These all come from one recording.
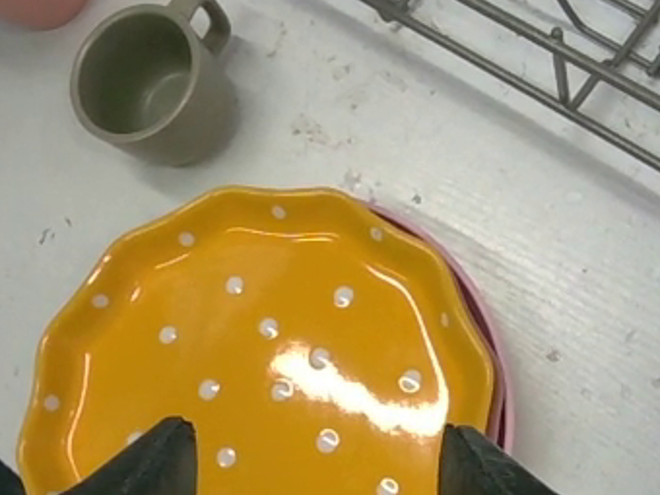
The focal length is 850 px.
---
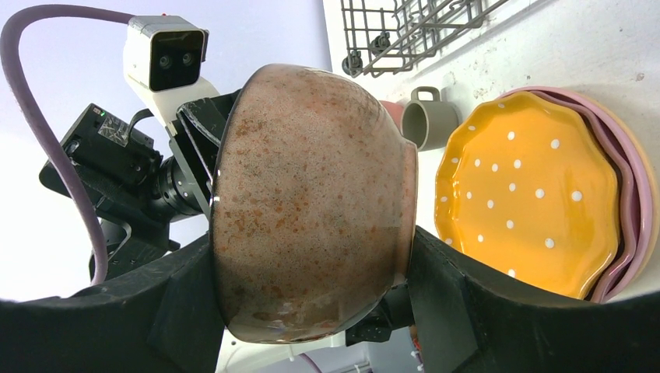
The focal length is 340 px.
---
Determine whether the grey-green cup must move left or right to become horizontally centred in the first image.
right

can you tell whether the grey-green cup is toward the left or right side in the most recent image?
right

